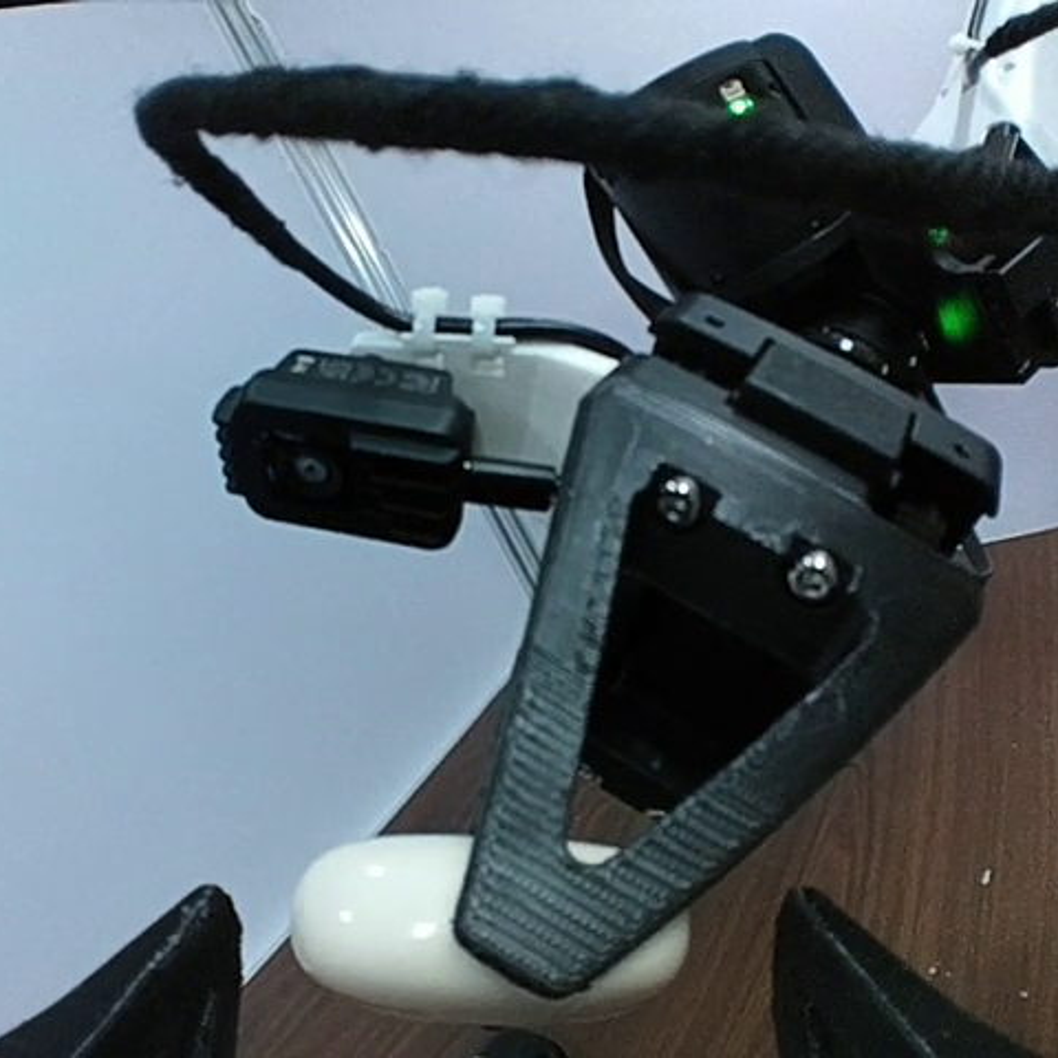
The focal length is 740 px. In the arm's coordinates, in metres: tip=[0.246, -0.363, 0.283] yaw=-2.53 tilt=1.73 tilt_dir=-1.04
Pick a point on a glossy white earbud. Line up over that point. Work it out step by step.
Glossy white earbud: at (375, 902)
Spot straight below the gripper: (508, 936)
Offset right in the image ~ -0.008 m
Offset up in the image ~ -0.009 m, ignoring height (the point only appears above the landing spot because of the viewpoint)
Image right, in the arm's axes = (cos(yaw), sin(yaw)) = (cos(-2.53), sin(-2.53)) = (-0.819, -0.574)
Image up, in the arm's axes = (-sin(yaw), cos(yaw)) = (0.574, -0.819)
Move = offset right * image right + offset up * image up = -0.008 * (-0.819, -0.574) + (-0.009) * (0.574, -0.819) = (0.001, 0.012) m
Goal = tip + move = (0.246, -0.363) + (0.001, 0.012) = (0.247, -0.351) m
Distance to move = sqrt(0.001**2 + 0.012**2) = 0.012 m
Lined up already (within 0.02 m)? 0.012 < 0.02, so yes
